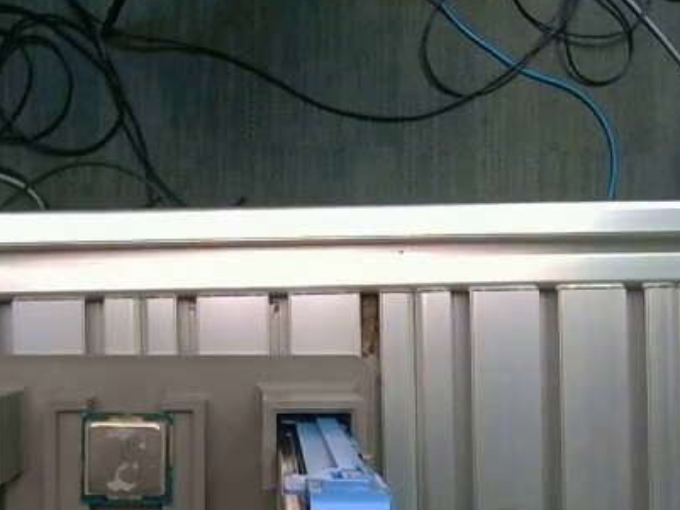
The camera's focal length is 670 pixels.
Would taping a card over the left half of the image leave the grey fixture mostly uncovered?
no
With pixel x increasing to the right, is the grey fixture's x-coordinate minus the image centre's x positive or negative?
negative
